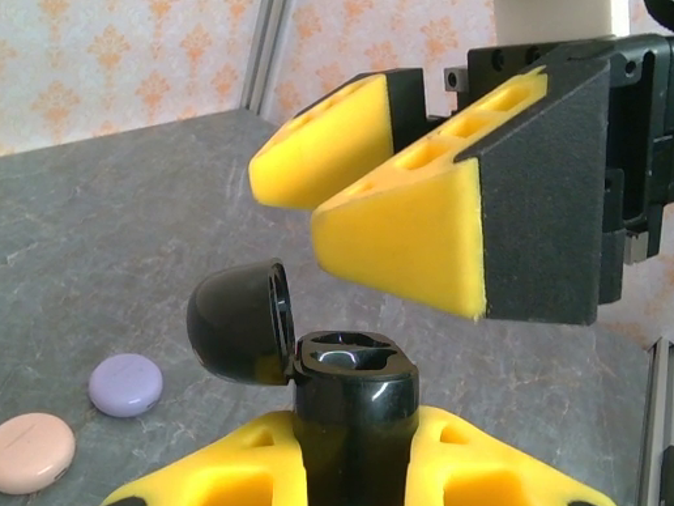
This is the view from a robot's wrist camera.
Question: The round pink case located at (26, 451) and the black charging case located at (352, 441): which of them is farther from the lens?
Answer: the round pink case

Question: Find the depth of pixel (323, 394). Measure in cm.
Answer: 7.5 centimeters

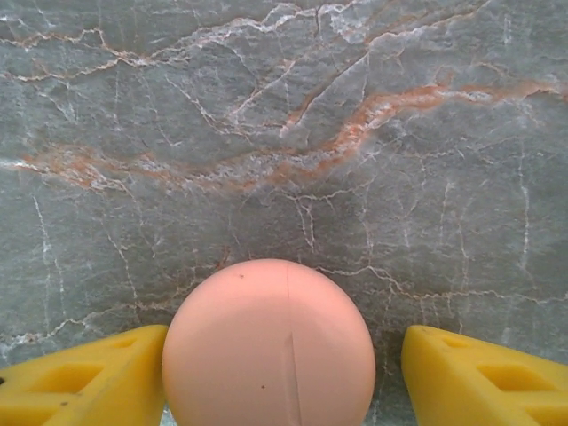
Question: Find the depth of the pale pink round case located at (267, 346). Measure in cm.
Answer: 7.3 centimeters

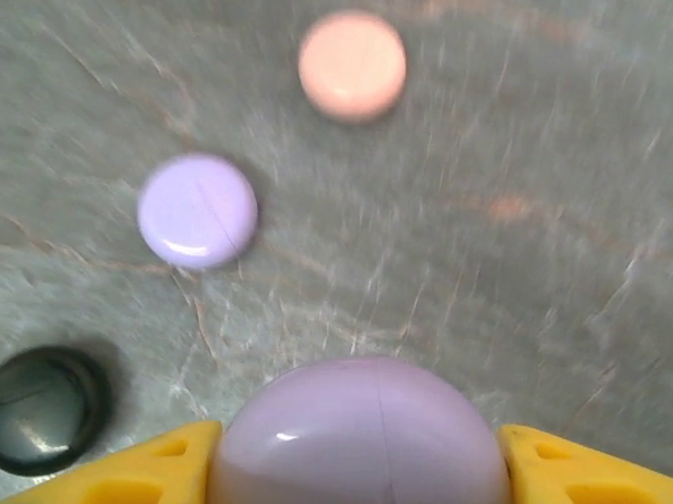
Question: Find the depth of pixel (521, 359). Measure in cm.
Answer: 21.8 centimeters

